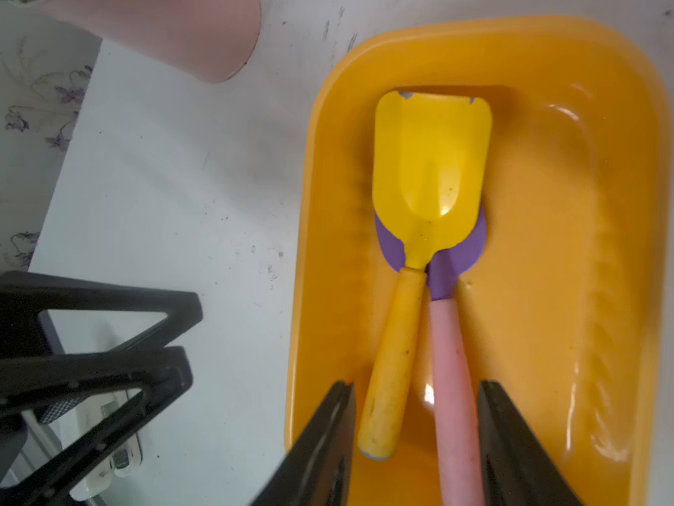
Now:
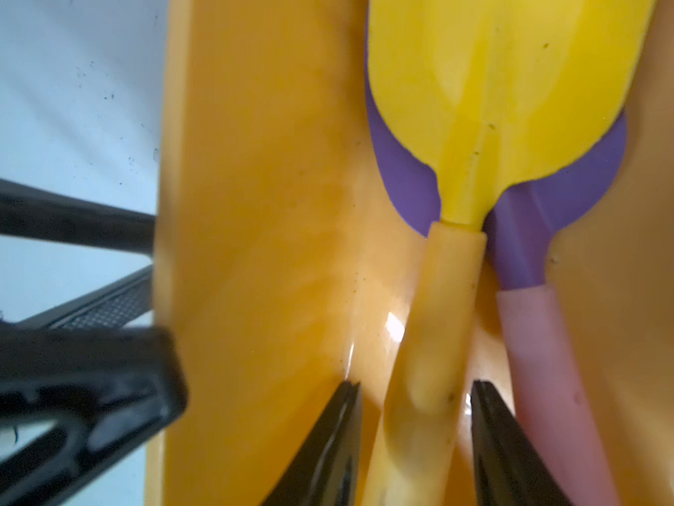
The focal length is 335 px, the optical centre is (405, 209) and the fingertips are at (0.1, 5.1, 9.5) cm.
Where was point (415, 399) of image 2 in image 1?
[392, 352]
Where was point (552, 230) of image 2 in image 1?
[457, 274]
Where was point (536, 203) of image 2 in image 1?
[451, 261]
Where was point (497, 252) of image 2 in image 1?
[430, 283]
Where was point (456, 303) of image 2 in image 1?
[410, 306]
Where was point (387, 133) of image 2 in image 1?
[381, 225]
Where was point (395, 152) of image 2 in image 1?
[386, 233]
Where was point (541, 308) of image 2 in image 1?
[446, 309]
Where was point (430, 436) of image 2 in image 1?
[395, 370]
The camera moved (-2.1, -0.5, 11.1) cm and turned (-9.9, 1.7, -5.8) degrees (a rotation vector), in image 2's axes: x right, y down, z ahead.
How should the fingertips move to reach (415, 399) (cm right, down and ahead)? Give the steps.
Same point in image 1: (392, 352)
Lens distortion: small
Corrected for the turn = (392, 352) rotated by (9.9, -1.7, 5.8) degrees = (372, 286)
Disparity in y = 286 - 399 = -113 px
Pixels from centre = 286 - 209 = 77 px
Depth = (focal length * move down - pixels from centre * move ahead) / disparity = (335 * (-0.5) - 77 * 11.1) / (-113) = (-167.5 - 854.7) / (-113) = -1022.2 / (-113) = 9.0 cm
Right of the camera ≈ 0.3 cm
Down from the camera ≈ 4.8 cm
Offset = (right, down, depth) - fingertips = (0.3, 4.8, 9.0) - (0.1, 5.1, 9.5) = (0.2, -0.3, -0.5) cm
Would closing now pinch that exact spot? yes
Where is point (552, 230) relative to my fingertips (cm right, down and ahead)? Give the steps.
Same point in image 1: (457, 274)
Lens distortion: small
Corrected for the turn = (457, 274) rotated by (9.9, -1.7, 5.8) degrees = (442, 220)
Disparity in x = 442 - 552 = -110 px
Pixels from centre = 442 - 405 = 37 px
Depth = (focal length * move right - pixels from centre * move ahead) / disparity = (335 * (-2.1) - 37 * 11.1) / (-110) = (-703.5 - 410.7) / (-110) = -1114.2 / (-110) = 10.1 cm
Right of the camera = (x - centre x) * depth / focal length = (552 - 405) * 10.1 / 335 = 4.4 cm
Down from the camera = (y - centre y) * depth / focal length = (230 - 209) * 10.1 / 335 = 0.6 cm
Offset = (right, down, depth) - fingertips = (4.4, 0.6, 10.1) - (0.1, 5.1, 9.5) = (4.3, -4.5, 0.6) cm
Would closing now pinch that exact spot? no
